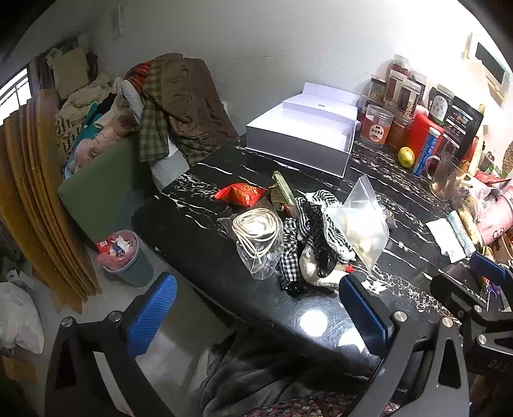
> What is the distance between the camera and the red snack packet at 243,194? In millimetres, please. Number only.
288
> Estimate the camera's range to the white box at 310,129. In millimetres, please. Number only.
504
> Looking at this picture, how long is the red snack packet at 243,194? In millimetres, please. Number only.
63
